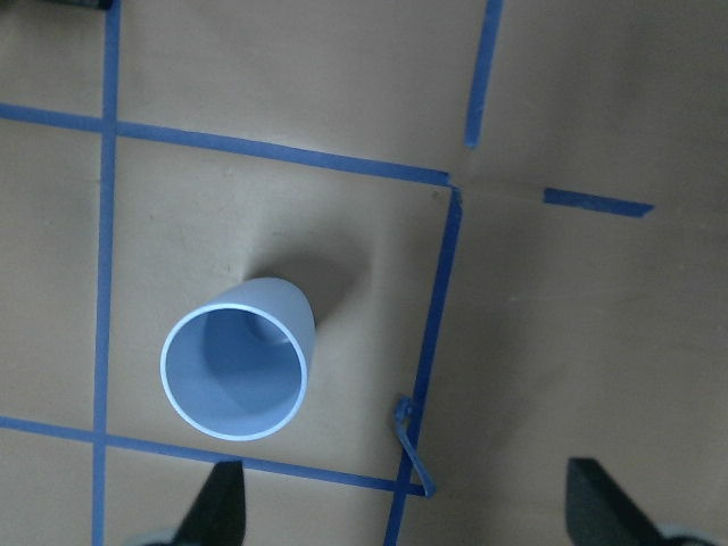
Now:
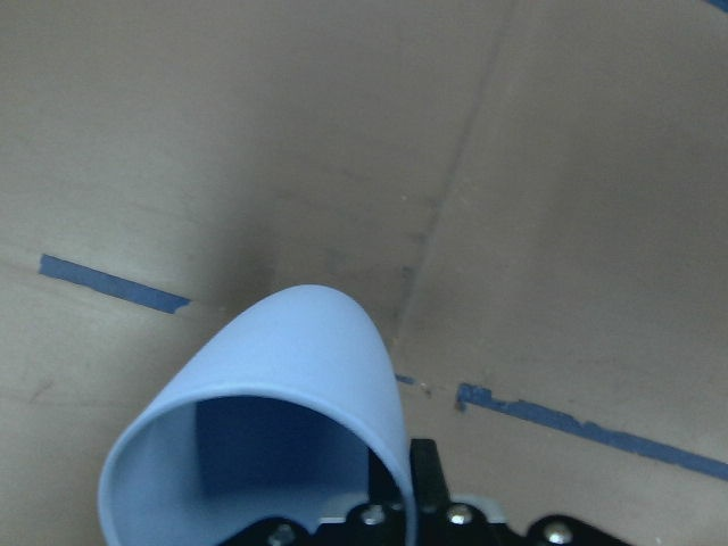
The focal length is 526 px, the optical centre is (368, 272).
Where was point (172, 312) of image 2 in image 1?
[642, 216]
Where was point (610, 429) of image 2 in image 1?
out of view
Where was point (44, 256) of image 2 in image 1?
[548, 189]
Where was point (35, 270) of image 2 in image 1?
[541, 200]
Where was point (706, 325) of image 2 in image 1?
out of view
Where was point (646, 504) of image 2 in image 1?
out of view
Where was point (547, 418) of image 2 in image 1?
out of view
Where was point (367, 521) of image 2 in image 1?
on the gripper
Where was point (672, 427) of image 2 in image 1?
out of view
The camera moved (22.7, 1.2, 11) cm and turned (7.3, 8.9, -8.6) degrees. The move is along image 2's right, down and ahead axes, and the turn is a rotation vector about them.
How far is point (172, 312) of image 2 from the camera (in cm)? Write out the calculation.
Match in image 1: (642, 216)
Lens distortion: small
Without the rotation = (642, 216) rotated by (-7.3, -8.9, 8.6) degrees = (545, 318)
Shift in x = 545 − 172 = 373 px
Pixels from centre = 545 − 368 = 177 px
Depth = (focal length × move right − pixels from centre × move ahead) ÷ shift = (526 × 22.7 − 177 × 11) ÷ 373 = (11940.2 − 1947) ÷ 373 = 9993.2 ÷ 373 = 26.8 cm
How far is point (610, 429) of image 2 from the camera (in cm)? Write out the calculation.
Match in image 1: out of view, so can't triangulate
Estimated depth ≈ 29.3 cm
